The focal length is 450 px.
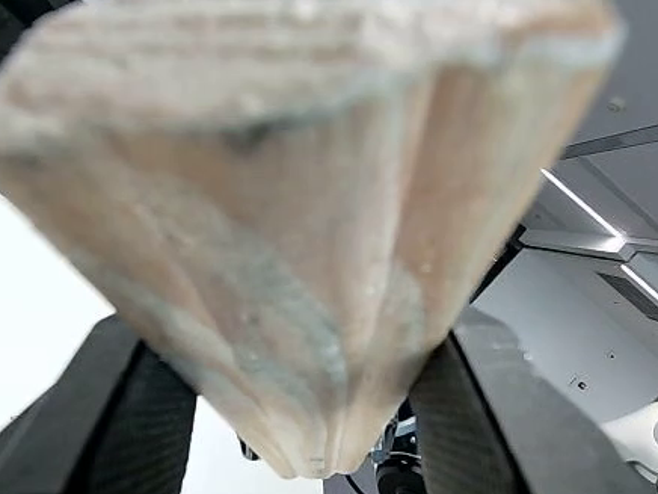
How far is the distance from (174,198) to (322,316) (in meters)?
0.02

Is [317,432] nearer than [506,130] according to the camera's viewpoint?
No

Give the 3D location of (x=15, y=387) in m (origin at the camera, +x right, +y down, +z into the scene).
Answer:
(-0.257, 0.115, 0.354)

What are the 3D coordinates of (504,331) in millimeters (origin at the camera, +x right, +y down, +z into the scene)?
(27, 13, 71)

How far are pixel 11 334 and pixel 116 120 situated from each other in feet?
1.51

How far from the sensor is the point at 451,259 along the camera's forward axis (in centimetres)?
6.1

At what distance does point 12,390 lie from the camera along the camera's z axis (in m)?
0.35

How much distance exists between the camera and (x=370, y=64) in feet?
0.15

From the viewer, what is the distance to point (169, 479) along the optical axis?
71mm

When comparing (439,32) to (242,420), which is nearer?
(439,32)

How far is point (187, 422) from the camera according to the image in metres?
0.08

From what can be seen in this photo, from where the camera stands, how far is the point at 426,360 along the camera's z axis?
2.93 inches

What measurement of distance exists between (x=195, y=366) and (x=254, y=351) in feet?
0.04

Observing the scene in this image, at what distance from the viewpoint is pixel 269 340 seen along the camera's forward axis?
0.06 metres

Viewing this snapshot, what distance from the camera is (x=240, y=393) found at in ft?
0.24

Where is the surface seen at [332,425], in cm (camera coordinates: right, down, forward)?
(0.1, 3.2, 8.1)

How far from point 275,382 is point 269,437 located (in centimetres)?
2.4

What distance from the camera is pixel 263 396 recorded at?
0.07m

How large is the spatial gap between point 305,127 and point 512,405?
0.142 feet

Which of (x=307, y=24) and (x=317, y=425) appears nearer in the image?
(x=307, y=24)
